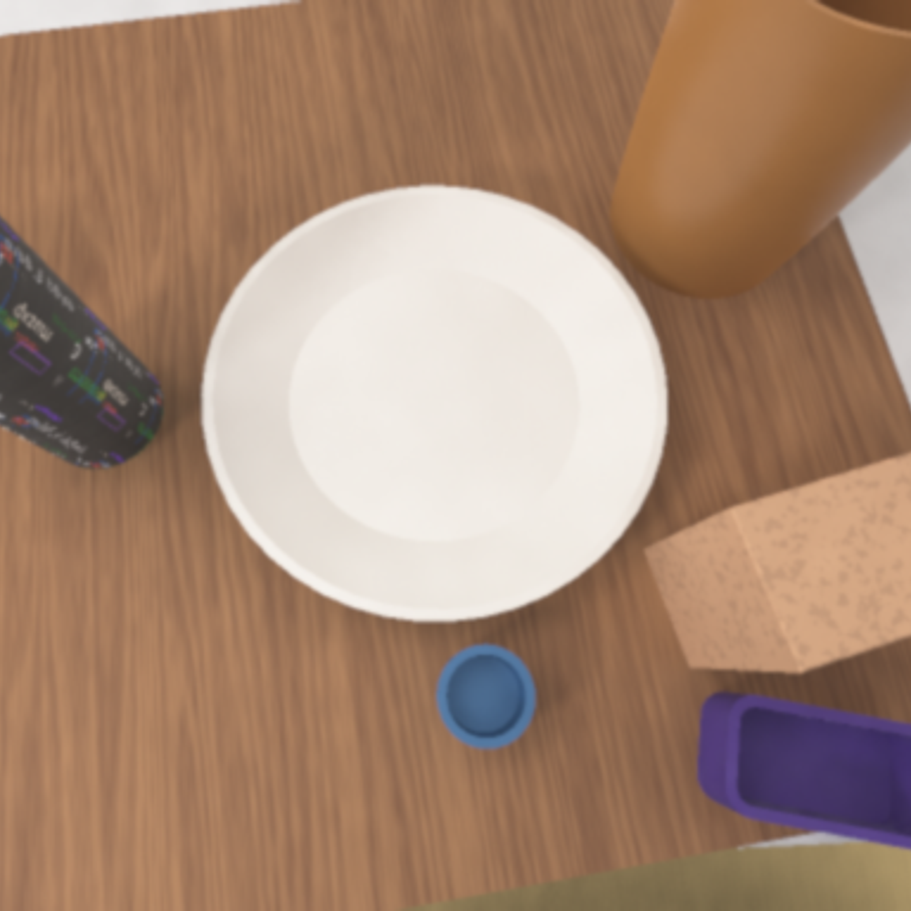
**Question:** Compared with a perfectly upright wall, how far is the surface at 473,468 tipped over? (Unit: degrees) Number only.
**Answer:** 90

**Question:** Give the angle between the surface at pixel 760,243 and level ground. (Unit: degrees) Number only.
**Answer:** 87

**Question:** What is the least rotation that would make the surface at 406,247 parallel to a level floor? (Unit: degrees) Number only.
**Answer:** 28

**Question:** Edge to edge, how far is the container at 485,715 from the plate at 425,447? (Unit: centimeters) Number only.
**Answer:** 1.0

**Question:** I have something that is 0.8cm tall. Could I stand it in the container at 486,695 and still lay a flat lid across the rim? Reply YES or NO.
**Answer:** YES

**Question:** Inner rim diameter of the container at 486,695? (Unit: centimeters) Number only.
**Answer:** 2.9

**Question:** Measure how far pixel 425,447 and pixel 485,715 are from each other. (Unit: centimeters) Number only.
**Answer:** 11.2

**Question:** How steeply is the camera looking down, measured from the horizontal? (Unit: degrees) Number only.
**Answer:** 74

